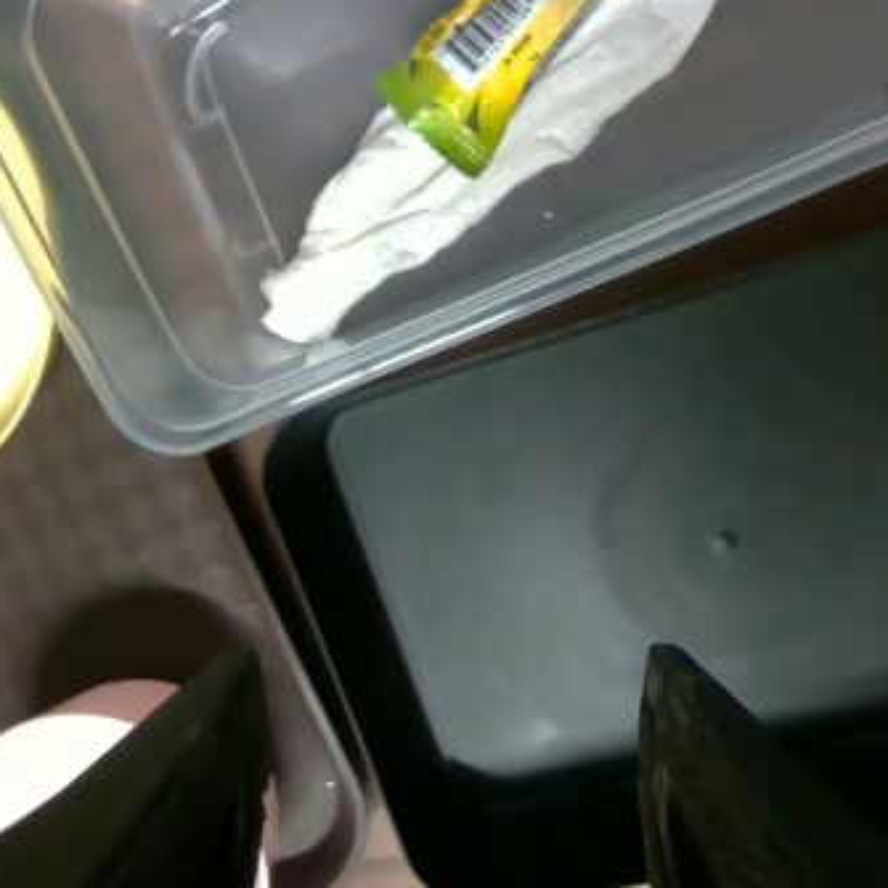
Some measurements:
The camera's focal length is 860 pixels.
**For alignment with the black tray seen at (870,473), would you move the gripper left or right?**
right

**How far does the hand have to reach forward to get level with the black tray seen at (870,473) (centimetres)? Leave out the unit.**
17.6

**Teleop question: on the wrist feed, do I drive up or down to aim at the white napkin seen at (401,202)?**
up

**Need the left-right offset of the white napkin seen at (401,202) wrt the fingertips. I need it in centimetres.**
left: 1.4

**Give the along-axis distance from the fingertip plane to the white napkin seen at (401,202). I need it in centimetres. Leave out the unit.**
19.5

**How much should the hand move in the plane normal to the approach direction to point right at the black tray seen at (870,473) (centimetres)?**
right: 13.9, down: 6.5

